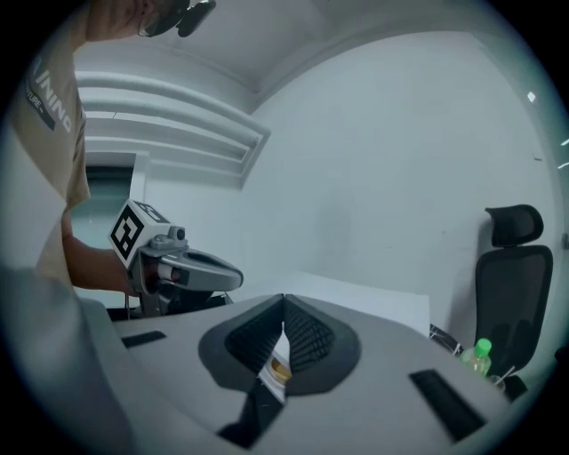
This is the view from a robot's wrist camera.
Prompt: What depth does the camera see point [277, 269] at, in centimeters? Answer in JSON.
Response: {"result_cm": 106.8}

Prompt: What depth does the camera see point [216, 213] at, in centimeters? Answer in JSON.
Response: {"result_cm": 122.2}

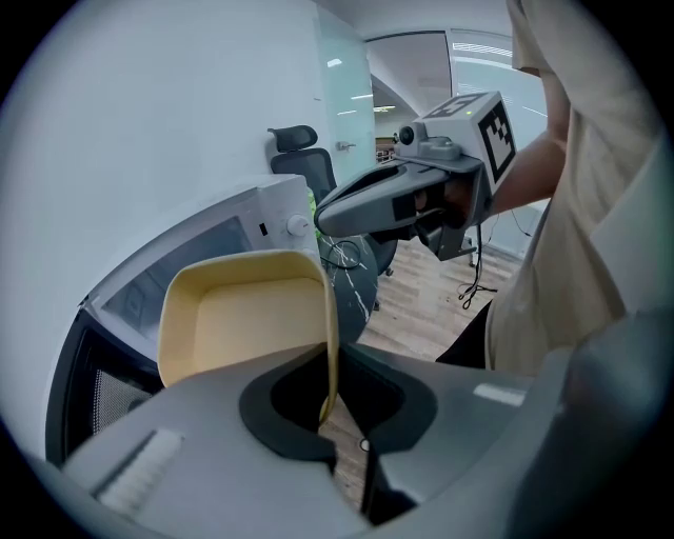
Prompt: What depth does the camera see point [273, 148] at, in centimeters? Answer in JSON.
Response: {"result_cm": 81.1}

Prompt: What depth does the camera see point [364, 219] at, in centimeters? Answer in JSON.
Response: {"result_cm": 11.7}

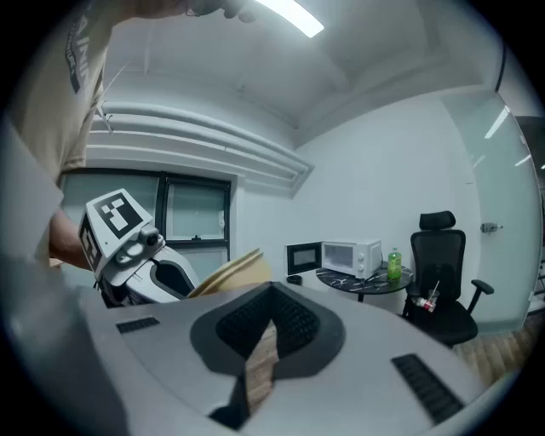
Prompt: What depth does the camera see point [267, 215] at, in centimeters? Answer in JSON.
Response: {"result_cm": 191.5}

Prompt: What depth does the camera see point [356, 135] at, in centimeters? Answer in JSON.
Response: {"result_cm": 132.5}

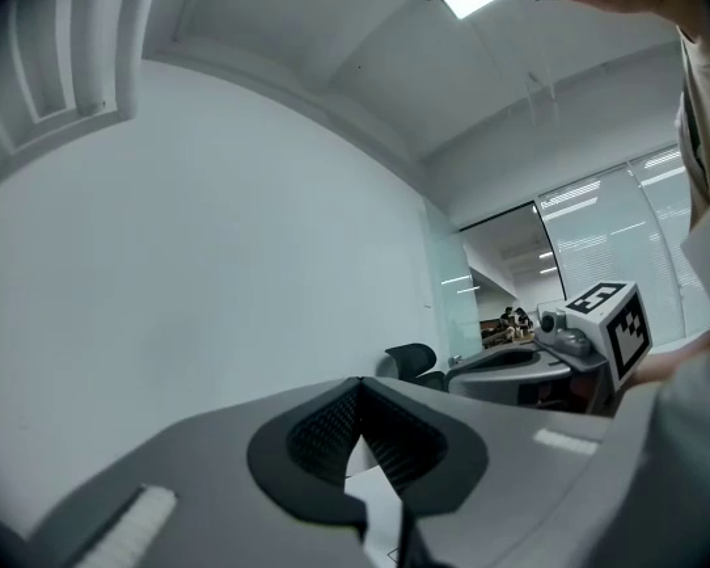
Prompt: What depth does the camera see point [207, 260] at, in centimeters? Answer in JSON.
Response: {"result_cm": 55.8}

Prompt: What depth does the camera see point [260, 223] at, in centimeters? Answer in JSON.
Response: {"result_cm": 70.5}

